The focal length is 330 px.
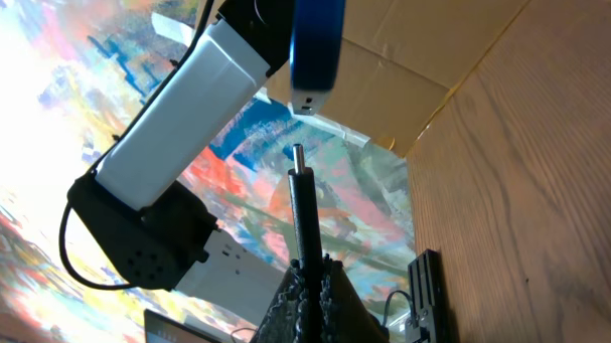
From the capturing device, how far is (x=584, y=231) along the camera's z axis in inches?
12.98

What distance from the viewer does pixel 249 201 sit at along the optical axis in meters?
1.11

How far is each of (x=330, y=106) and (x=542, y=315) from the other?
2.006 ft

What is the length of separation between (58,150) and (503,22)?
1.34 m

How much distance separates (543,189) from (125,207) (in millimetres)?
465

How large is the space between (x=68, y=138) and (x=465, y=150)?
1171mm

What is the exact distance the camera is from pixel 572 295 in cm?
31.6

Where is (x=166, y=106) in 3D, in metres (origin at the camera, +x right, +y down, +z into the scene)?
(-0.107, -0.050, 0.250)

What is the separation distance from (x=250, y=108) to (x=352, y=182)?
1.207 ft

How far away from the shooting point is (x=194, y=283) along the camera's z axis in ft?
1.04

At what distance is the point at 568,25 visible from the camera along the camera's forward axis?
47.0 centimetres

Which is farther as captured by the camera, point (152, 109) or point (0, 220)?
point (0, 220)

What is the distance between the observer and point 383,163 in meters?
0.92

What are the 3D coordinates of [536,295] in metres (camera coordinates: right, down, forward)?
(0.251, 0.135, 0.352)

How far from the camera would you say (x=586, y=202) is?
13.36 inches

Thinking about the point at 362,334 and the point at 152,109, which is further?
the point at 152,109

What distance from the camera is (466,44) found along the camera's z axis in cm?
66.4

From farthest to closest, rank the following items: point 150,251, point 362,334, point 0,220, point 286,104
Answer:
point 0,220 > point 286,104 > point 150,251 > point 362,334

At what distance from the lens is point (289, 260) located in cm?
127.3

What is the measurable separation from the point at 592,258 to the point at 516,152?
0.633 feet

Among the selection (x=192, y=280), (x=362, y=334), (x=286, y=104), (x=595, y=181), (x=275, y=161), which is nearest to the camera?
(x=362, y=334)

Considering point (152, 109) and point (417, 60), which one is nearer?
point (152, 109)

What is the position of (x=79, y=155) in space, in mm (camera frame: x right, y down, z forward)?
(-775, -55, 1107)
